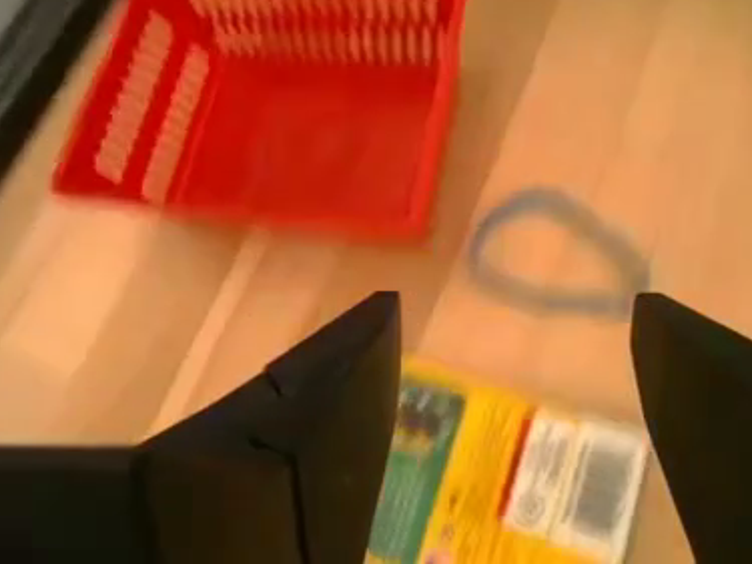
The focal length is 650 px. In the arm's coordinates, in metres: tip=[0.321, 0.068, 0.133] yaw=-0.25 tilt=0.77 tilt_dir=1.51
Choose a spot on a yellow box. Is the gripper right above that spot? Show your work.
Yellow box: pixel (508, 474)
Going straight down, the gripper lands at: (553, 409)
Offset right in the picture ≈ -0.017 m
Offset up in the picture ≈ -0.022 m
Picture right, in the arm's axes = (cos(yaw), sin(yaw)) = (cos(-0.25), sin(-0.25)) = (0.969, -0.247)
Picture up, in the arm's axes = (-sin(yaw), cos(yaw)) = (0.247, 0.969)
Move = offset right × picture right + offset up × picture up = -0.017 × (0.969, -0.247) + (-0.022) × (0.247, 0.969) = (-0.022, -0.017) m
New position = tip + move = (0.321, 0.068) + (-0.022, -0.017) = (0.299, 0.051) m
Length of the move = √((-0.022)² + (-0.017)²) = 0.028 m
Lined up (within 0.02 m)? 0.028 ≥ 0.02, so no
